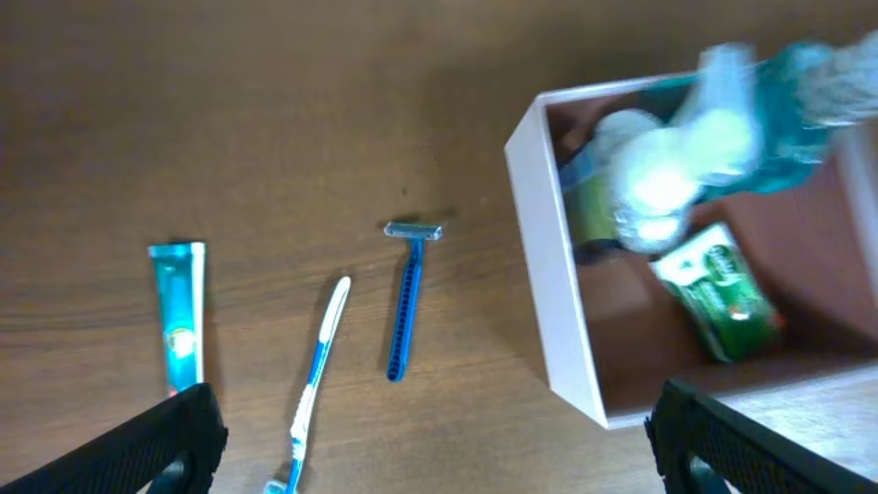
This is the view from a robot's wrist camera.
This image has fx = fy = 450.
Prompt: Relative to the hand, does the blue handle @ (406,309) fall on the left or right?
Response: Left.

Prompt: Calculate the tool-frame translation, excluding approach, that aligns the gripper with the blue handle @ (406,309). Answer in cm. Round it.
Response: Left 2 centimeters, then down 11 centimeters.

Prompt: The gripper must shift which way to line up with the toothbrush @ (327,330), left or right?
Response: Left.

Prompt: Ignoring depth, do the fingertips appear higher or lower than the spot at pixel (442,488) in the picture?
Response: Higher.

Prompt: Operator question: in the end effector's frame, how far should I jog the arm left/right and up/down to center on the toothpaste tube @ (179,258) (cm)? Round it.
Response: Left 19 centimeters, then down 7 centimeters.

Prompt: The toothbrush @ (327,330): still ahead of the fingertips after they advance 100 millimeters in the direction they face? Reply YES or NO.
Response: YES.

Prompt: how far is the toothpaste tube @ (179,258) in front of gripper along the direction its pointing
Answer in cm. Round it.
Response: 21 centimeters.

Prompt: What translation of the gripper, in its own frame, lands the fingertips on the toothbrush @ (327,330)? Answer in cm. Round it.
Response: Left 8 centimeters, then down 12 centimeters, then forward 19 centimeters.

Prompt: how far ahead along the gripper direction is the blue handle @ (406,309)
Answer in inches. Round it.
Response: 8 inches.

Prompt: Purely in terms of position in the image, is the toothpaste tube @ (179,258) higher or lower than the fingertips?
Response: Higher.

